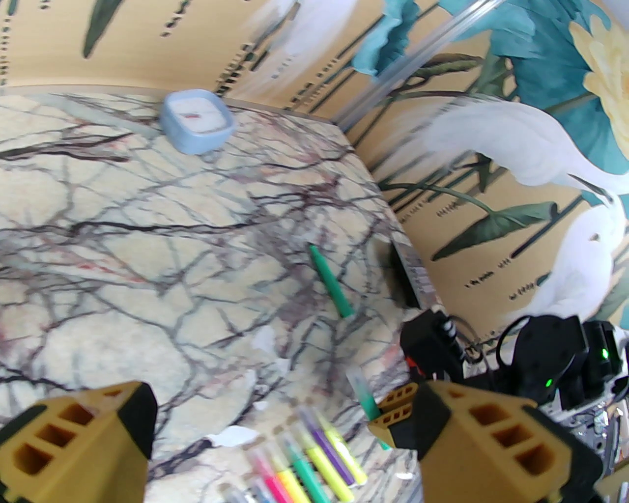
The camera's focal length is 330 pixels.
Left or right of the claw is the green pen seen at 326,275?
Right.
Align with the small blue box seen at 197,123: left or right?
The answer is left.
How much should the hand move in the plane perpendicular to the gripper's axis to point right at the yellow marker seen at 320,460?
Roughly 4.6 cm right and 25.5 cm down.
